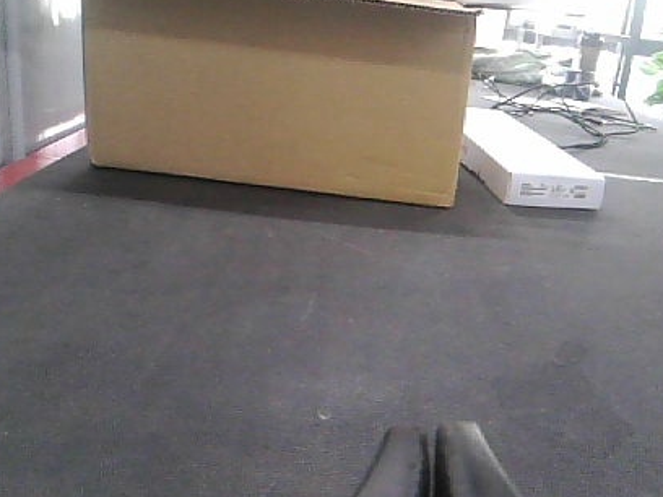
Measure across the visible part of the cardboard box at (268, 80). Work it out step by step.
True span ≈ 44.2 cm
Opposite edges: (84, 58), (465, 104)
Apparent span = √((465 - 84)² + (104 - 58)²) = 384 px
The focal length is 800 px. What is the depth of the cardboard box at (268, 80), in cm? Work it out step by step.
Distance = focal length × true span / apparent span = 800 × 44.2 / 384 = 92.1 cm
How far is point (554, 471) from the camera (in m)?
0.47
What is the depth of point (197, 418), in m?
0.48
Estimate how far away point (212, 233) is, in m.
0.81
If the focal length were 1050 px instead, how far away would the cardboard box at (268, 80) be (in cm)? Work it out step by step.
Distance = focal length × true span / apparent span = 1050 × 44.2 / 384 = 120.9 cm
